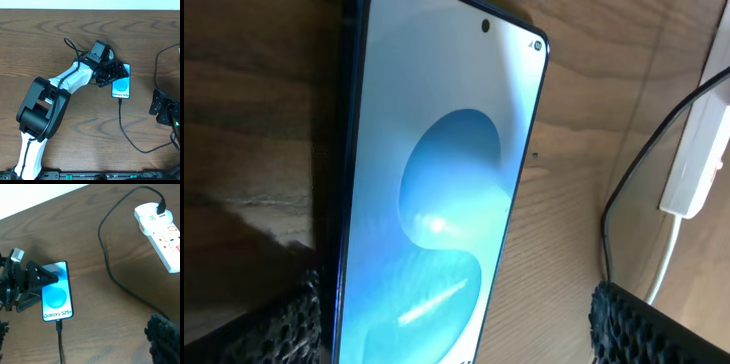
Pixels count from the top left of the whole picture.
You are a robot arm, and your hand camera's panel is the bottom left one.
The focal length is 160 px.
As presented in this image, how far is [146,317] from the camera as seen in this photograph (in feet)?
1.173

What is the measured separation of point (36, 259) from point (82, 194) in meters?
0.288

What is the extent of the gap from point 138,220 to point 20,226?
1.323 ft

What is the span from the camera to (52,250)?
1.610 feet

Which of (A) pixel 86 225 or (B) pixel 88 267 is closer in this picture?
(B) pixel 88 267

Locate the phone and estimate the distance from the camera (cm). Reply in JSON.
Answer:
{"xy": [57, 292], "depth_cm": 41.3}

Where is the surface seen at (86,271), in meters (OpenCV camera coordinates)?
(-0.011, -0.006, 0.434)

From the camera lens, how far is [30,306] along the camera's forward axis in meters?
0.382

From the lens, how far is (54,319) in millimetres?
386

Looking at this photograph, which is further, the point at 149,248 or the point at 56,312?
the point at 149,248

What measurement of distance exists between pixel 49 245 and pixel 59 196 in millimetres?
218

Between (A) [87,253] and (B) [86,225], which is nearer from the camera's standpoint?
(A) [87,253]

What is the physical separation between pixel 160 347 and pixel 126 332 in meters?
0.278

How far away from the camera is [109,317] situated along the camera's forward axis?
37.1 cm

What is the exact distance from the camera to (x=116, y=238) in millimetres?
461

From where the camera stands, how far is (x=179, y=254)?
37.8cm

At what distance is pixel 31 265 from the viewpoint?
13.10 inches

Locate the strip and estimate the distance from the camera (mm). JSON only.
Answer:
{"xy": [166, 234], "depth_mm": 405}

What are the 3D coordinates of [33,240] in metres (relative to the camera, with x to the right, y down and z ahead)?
(-0.191, -0.114, 0.527)
